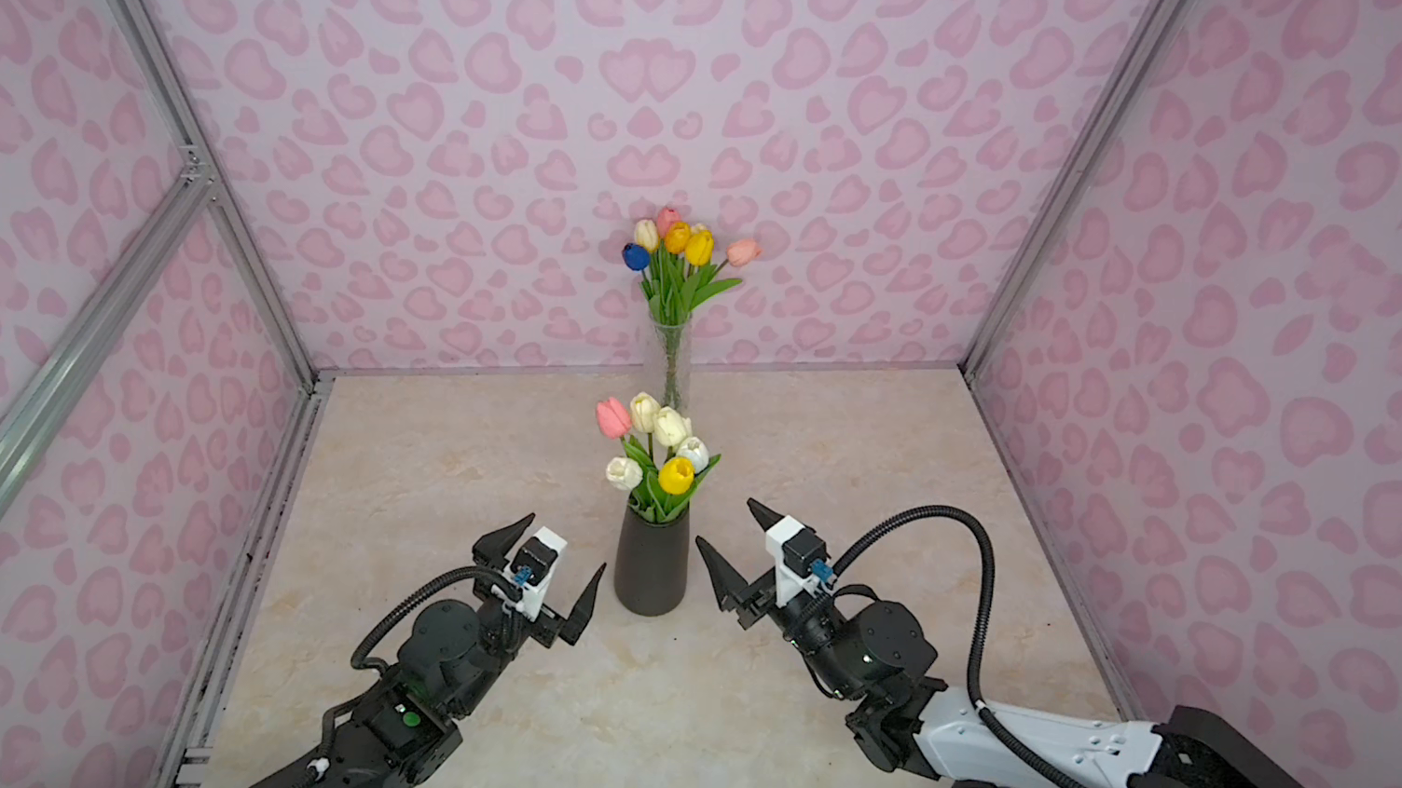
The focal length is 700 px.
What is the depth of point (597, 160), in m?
0.972
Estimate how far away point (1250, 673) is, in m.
0.762
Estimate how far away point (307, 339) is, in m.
1.204
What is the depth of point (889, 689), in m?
0.615
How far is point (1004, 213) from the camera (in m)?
1.037
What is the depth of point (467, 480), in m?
1.082
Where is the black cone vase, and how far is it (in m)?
(651, 571), 0.925 m
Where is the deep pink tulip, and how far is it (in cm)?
(614, 418), 76.1 cm
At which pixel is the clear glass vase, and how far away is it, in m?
(671, 332), 1.038 m
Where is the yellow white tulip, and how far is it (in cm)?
(646, 233), 96.4 cm
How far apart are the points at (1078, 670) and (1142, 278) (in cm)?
51.4
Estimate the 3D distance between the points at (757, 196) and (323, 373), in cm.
80.0
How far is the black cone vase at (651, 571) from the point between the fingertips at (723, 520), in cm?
21.0
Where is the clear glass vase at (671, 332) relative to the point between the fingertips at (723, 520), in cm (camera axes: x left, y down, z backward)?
2.8, -24.1, -29.1
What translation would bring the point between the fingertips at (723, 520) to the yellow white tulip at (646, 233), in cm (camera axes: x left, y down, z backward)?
7.0, -36.9, -21.7
